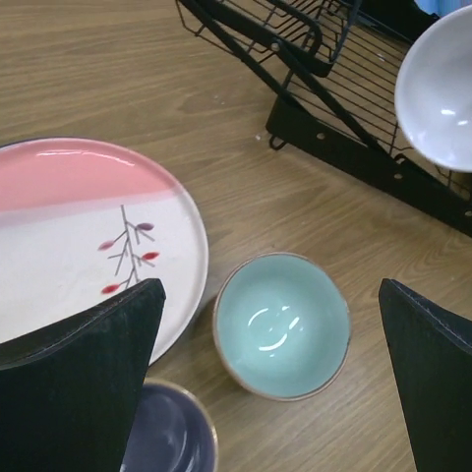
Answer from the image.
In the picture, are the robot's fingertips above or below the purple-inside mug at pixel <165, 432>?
Above
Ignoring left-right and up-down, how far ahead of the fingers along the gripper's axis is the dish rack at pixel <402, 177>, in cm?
23.9 cm
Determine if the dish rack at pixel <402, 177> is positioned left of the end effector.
No
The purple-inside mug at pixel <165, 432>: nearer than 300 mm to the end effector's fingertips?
Yes
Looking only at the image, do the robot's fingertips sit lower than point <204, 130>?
Yes
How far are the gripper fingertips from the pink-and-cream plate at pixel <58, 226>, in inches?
9.1 in
